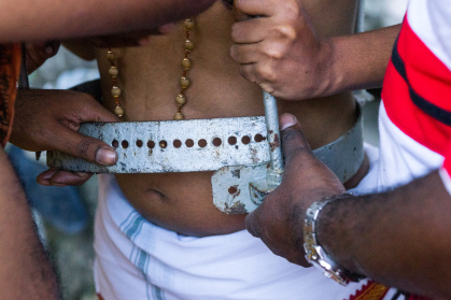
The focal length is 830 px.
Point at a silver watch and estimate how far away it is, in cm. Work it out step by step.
Location: (316, 248)
Edges: (308, 208), (342, 285)
Size in pixels = √((342 − 308)² + (285 − 208)²) = 84 px
Real size ≈ 7.0 cm
Distance from the camera = focal length × real size ÷ size in pixels = 830 × 7.0 ÷ 84 = 69.2 cm
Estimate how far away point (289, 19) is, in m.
0.781
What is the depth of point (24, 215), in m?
0.686
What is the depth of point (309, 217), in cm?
69.5
